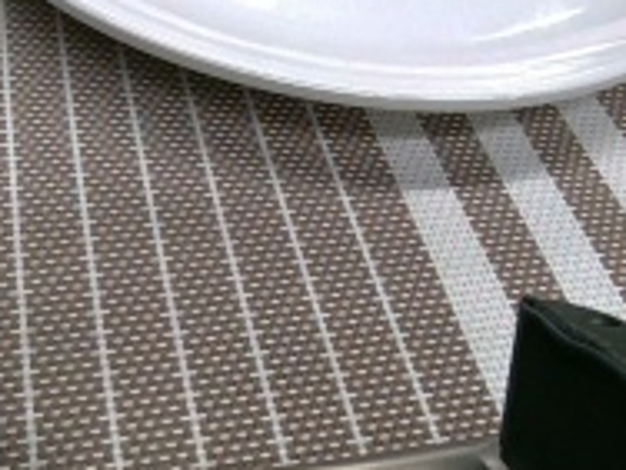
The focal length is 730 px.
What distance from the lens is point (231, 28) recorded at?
15.9cm

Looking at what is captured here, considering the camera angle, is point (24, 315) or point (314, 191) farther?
point (314, 191)

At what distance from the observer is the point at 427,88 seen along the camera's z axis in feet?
0.477

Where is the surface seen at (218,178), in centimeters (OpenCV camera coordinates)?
(-1.9, -1.1, 14.5)

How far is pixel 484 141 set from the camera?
0.167 metres

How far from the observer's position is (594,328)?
85mm

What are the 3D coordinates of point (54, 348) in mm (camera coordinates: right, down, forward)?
(-43, 19, 114)

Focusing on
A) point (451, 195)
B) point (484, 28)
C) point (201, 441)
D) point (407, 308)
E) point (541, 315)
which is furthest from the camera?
point (484, 28)

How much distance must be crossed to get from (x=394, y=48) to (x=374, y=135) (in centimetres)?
2.3

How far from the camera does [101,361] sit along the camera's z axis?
0.115 m

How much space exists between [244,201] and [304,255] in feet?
0.054

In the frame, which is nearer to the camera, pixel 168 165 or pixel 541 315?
pixel 541 315

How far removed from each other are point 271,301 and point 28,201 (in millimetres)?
50

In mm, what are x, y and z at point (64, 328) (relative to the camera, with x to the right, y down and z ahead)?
(-42, 16, 117)

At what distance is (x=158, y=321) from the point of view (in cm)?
12.2

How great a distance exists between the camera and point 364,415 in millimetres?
119

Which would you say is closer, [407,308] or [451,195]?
[407,308]

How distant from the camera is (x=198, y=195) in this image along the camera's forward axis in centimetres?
14.1

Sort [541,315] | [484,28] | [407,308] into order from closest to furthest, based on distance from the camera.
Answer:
[541,315] → [407,308] → [484,28]

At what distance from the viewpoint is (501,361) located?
13.2 centimetres

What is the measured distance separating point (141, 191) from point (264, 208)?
24 mm

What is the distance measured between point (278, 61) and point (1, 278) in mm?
66

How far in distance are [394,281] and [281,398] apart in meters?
0.033
